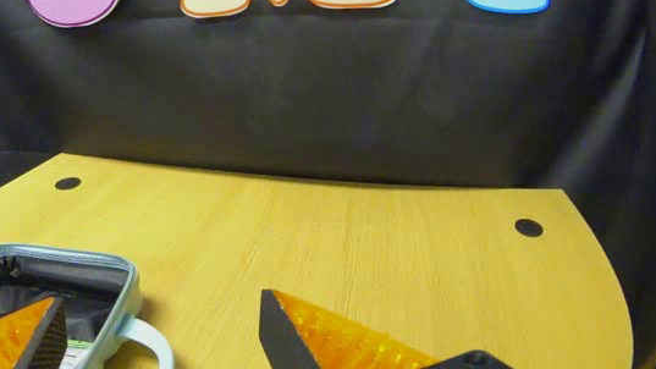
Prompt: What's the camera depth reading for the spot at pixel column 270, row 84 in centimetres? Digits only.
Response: 64.7

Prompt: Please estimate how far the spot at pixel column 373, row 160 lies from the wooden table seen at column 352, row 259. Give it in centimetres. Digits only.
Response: 25.1

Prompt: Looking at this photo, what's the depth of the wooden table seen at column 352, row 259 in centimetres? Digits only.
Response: 54.9

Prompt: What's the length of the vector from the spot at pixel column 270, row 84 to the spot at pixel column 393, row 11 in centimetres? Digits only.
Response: 26.2

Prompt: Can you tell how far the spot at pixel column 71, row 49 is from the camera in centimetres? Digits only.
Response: 57.3

